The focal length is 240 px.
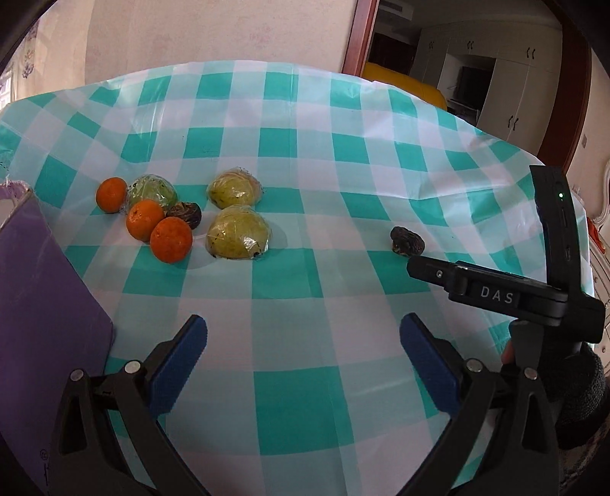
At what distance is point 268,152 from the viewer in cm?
32.1

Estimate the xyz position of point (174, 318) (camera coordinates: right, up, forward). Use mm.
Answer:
(-96, -50, 150)

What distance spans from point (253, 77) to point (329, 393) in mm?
438

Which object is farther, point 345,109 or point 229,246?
point 345,109

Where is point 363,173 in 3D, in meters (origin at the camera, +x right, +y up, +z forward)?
(0.091, 0.118, 0.338)

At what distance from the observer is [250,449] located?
97mm

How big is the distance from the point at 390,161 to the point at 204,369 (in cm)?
37.9

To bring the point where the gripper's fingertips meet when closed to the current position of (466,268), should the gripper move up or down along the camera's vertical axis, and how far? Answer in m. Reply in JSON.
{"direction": "up", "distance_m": 0.024}

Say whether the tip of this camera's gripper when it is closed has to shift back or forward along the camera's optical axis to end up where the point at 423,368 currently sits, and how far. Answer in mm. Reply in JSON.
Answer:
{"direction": "back", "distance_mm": 52}

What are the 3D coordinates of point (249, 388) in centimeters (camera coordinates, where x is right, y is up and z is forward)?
(-3.5, -8.6, 12.7)

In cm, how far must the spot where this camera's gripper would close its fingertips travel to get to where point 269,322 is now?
4.6

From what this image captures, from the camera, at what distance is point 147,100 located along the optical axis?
0.276 meters

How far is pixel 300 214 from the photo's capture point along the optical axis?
0.873 feet

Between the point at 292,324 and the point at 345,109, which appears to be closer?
the point at 292,324

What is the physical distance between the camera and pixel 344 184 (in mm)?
324

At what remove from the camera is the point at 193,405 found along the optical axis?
11.0 centimetres

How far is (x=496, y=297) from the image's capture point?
102 mm

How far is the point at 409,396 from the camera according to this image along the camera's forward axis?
133 mm

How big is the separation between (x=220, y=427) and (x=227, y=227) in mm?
156

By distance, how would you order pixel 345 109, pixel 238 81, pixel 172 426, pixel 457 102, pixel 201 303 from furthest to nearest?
pixel 457 102 → pixel 345 109 → pixel 238 81 → pixel 201 303 → pixel 172 426

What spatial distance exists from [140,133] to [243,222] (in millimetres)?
286

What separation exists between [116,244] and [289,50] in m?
0.734

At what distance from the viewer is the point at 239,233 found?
0.194 m

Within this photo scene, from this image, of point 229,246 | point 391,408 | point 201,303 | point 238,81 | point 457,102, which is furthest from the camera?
point 457,102

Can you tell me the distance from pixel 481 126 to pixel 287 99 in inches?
94.59

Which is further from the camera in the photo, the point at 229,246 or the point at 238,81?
the point at 238,81

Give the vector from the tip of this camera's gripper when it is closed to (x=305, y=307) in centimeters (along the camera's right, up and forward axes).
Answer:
(0.1, -0.9, 4.8)
